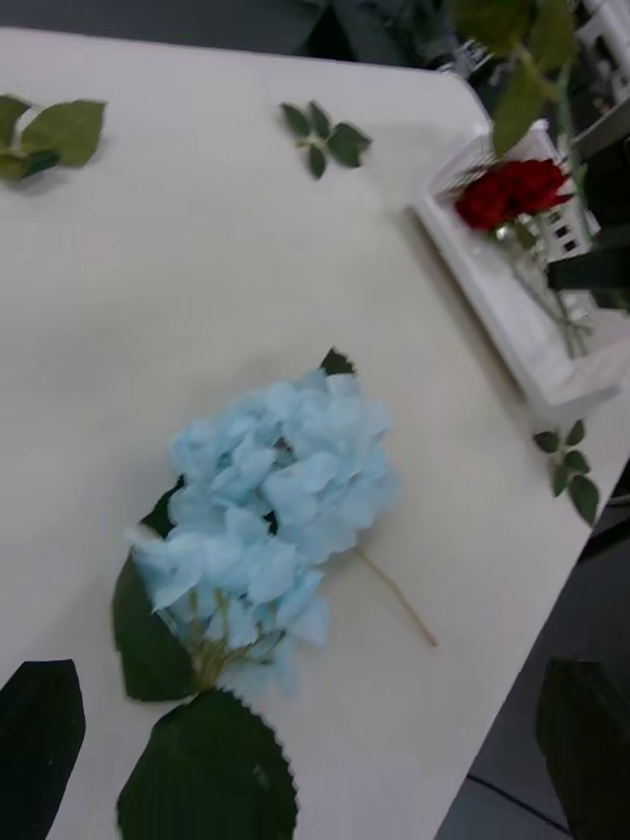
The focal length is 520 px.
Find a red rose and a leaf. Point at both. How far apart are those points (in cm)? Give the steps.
Red rose: at (502, 193), depth ≈ 69.5 cm
Leaf: at (215, 765), depth ≈ 22.8 cm
Offset in the image plane ≈ 55.3 cm
Depth offset = 69.5 - 22.8 = 46.7 cm
Total distance = √(offset in the image plane² + depth offset²) = √(55.3² + 46.7²) = 72.4 cm
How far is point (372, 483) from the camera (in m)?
0.348
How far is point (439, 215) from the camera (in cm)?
63.8
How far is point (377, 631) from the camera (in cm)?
42.5
